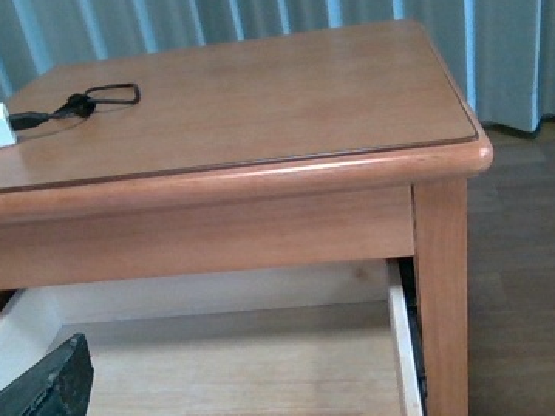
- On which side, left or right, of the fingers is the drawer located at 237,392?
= left
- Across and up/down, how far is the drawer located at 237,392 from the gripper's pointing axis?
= left: 47 mm / down: 318 mm
